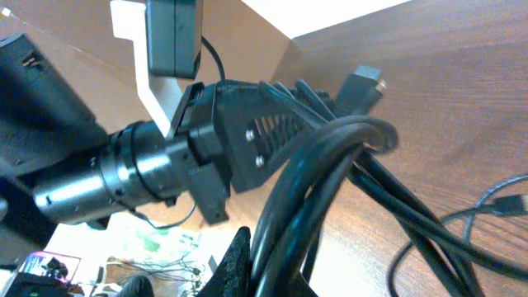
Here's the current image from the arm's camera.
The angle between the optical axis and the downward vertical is 62°.
